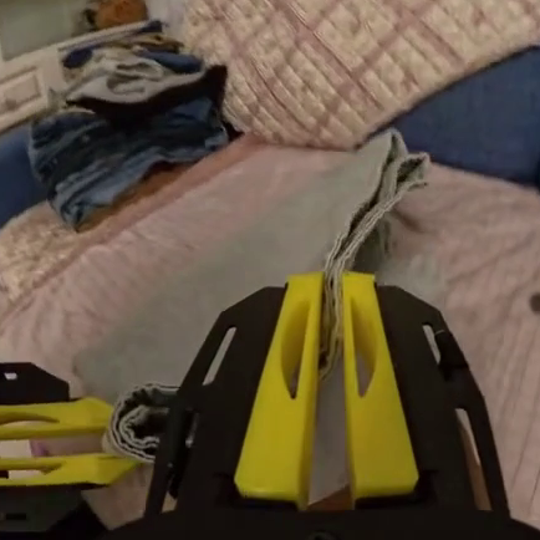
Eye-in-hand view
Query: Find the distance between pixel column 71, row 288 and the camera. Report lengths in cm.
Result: The depth is 60.7 cm.
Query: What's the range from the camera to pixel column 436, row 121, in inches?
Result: Somewhere near 24.6 in.
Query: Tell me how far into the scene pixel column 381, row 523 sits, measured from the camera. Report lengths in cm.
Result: About 4.5 cm.
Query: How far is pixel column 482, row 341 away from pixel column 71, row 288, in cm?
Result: Close to 66.1 cm.
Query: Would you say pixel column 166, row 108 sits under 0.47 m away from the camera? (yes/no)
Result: no
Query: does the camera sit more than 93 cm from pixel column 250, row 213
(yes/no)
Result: no
